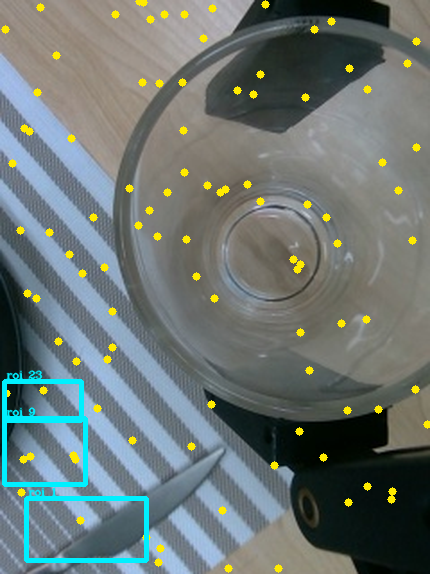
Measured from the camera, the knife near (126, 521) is 23 cm away.
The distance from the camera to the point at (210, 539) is 23 cm.
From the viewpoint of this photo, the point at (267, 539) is 22 cm away.
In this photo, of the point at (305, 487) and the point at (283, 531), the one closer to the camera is the point at (305, 487).
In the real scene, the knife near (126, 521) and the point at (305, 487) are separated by 20 cm, point to point.
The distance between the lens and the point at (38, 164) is 22 cm.
